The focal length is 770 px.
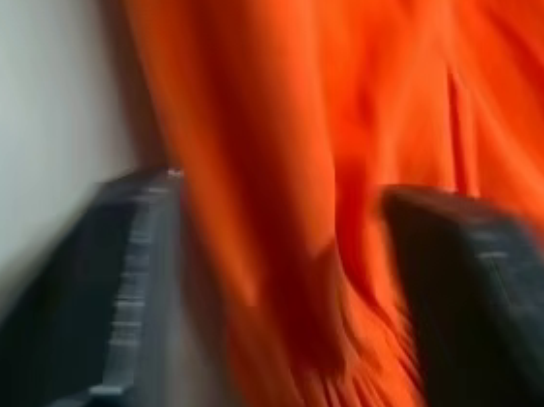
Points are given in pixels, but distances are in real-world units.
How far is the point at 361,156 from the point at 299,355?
3.1cm

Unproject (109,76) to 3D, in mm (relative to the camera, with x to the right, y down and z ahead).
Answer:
(-23, -18, 105)

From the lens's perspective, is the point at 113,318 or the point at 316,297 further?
the point at 316,297

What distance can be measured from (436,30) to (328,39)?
0.023 metres

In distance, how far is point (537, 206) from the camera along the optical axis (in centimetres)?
14.0

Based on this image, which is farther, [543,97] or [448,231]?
[543,97]

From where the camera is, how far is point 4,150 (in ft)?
0.355

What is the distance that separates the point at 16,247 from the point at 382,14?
6.7cm

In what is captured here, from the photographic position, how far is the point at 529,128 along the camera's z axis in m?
0.145

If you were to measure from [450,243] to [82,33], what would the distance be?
0.056m

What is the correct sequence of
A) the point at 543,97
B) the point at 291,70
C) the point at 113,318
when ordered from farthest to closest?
the point at 543,97 → the point at 291,70 → the point at 113,318

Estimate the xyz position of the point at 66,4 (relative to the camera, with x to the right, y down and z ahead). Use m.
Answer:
(-0.028, -0.027, 0.102)

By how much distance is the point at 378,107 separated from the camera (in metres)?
0.118

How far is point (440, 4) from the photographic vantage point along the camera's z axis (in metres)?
0.129

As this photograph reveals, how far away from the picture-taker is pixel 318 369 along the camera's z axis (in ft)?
0.354

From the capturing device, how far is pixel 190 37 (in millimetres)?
103

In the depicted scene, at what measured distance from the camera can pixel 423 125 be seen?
125mm

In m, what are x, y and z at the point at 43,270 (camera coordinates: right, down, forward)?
(-0.022, 0.006, 0.073)

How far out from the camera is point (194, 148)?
10.4 centimetres

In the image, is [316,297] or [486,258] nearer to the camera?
[486,258]

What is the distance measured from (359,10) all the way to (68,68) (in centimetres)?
4.7

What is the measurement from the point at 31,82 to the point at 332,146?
0.045 metres

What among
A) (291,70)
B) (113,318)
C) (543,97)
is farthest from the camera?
(543,97)
